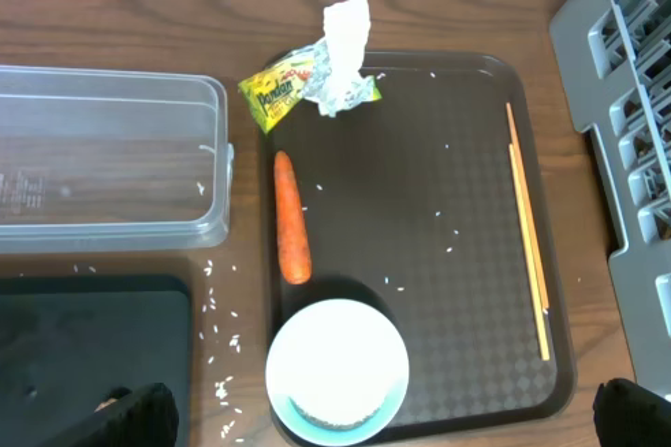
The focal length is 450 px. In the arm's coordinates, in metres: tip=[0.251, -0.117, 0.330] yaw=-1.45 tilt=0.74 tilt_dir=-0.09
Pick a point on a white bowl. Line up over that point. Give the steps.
White bowl: pixel (339, 341)
Going straight down, the gripper lands at: (316, 375)
Offset right in the image ≈ 0.019 m
Offset up in the image ≈ 0.031 m
Image right, in the arm's axes = (cos(yaw), sin(yaw)) = (cos(-1.45), sin(-1.45)) = (0.121, -0.993)
Image up, in the arm's axes = (-sin(yaw), cos(yaw)) = (0.993, 0.121)
Move = offset right · image right + offset up · image up = 0.019 · (0.121, -0.993) + 0.031 · (0.993, 0.121) = (0.033, -0.015) m
Target = tip + move = (0.251, -0.117) + (0.033, -0.015) = (0.284, -0.132) m
Length of the move = √(0.033² + (-0.015)²) = 0.036 m
Already lined up (within 0.02 m)? 0.036 ≥ 0.02, so no
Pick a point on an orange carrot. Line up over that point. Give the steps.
Orange carrot: pixel (294, 253)
Going straight down, the gripper lands at: (316, 375)
Offset right in the image ≈ -0.026 m
Offset up in the image ≈ 0.108 m
Image right, in the arm's axes = (cos(yaw), sin(yaw)) = (cos(-1.45), sin(-1.45)) = (0.121, -0.993)
Image up, in the arm's axes = (-sin(yaw), cos(yaw)) = (0.993, 0.121)
Move = offset right · image right + offset up · image up = -0.026 · (0.121, -0.993) + 0.108 · (0.993, 0.121) = (0.104, 0.039) m
Target = tip + move = (0.251, -0.117) + (0.104, 0.039) = (0.355, -0.078) m
Length of the move = √(0.104² + 0.039²) = 0.111 m
Already lined up (within 0.02 m)? 0.111 ≥ 0.02, so no
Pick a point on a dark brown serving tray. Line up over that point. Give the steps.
Dark brown serving tray: pixel (413, 223)
Going straight down, the gripper lands at: (316, 375)
Offset right in the image ≈ 0.092 m
Offset up in the image ≈ 0.154 m
Image right, in the arm's axes = (cos(yaw), sin(yaw)) = (cos(-1.45), sin(-1.45)) = (0.121, -0.993)
Image up, in the arm's axes = (-sin(yaw), cos(yaw)) = (0.993, 0.121)
Move = offset right · image right + offset up · image up = 0.092 · (0.121, -0.993) + 0.154 · (0.993, 0.121) = (0.164, -0.073) m
Target = tip + move = (0.251, -0.117) + (0.164, -0.073) = (0.415, -0.190) m
Length of the move = √(0.164² + (-0.073)²) = 0.180 m
Already lined up (within 0.02 m)? 0.180 ≥ 0.02, so no
